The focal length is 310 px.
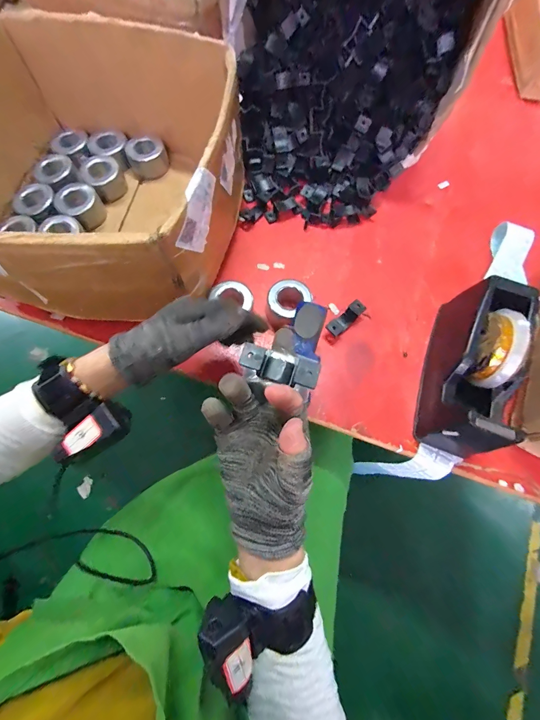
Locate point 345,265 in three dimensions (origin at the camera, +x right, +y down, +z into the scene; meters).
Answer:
(0.116, -0.146, 0.480)

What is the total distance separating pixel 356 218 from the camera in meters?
0.49

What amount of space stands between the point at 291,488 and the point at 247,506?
50 mm

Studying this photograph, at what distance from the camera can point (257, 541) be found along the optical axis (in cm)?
25.2

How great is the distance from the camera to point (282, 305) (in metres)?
0.41

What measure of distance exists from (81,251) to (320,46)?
461 mm

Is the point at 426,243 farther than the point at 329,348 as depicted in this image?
Yes

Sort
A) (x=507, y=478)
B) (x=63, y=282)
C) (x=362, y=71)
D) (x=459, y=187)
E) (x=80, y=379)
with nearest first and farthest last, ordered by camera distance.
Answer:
(x=80, y=379), (x=63, y=282), (x=507, y=478), (x=362, y=71), (x=459, y=187)

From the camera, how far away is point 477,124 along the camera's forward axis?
52.3cm

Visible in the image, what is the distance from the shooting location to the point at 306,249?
1.600 ft

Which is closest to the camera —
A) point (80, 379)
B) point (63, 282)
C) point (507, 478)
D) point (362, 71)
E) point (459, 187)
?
point (80, 379)

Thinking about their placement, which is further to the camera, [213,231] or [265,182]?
[265,182]

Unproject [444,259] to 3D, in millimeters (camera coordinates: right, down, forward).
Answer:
(267, -155, 483)

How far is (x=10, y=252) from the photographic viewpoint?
11.19 inches

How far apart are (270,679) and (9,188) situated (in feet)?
2.23

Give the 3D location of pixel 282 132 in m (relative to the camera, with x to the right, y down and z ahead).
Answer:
(0.018, -0.353, 0.470)

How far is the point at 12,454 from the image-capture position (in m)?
0.28

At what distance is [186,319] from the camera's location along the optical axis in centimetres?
27.5

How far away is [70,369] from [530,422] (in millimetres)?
484

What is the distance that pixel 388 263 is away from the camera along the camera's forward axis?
0.48 metres

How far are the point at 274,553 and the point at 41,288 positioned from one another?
37.2cm

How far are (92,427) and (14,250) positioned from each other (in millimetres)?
187

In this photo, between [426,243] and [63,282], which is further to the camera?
[426,243]
